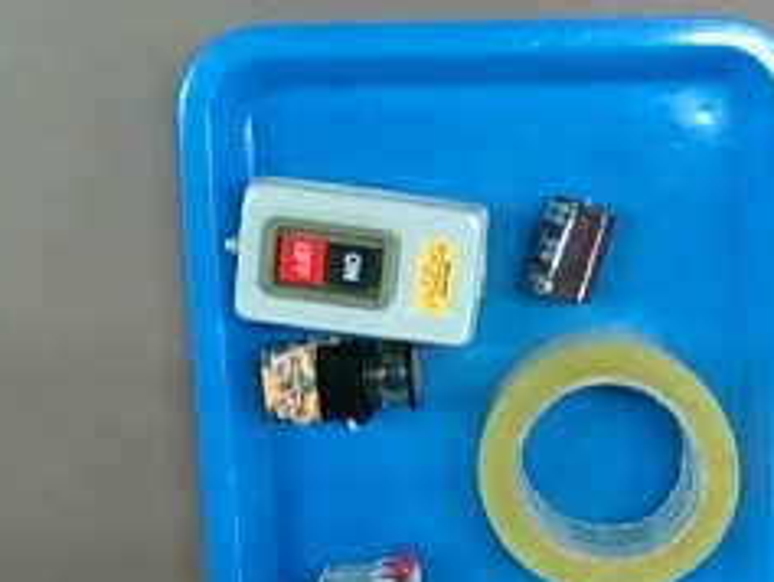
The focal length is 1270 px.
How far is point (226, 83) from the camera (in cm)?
52.5
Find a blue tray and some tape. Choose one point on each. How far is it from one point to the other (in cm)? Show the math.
Blue tray: pixel (674, 122), depth ~ 56.1 cm
Tape: pixel (651, 550), depth ~ 55.3 cm
Offset across the image ~ 18.9 cm
Depth offset = 56.1 - 55.3 = 0.8 cm
Straight-line distance = sqrt(offset across the image**2 + depth offset**2) = sqrt(18.9**2 + 0.8**2) = 18.9 cm
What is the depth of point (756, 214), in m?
0.557
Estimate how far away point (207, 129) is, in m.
0.525
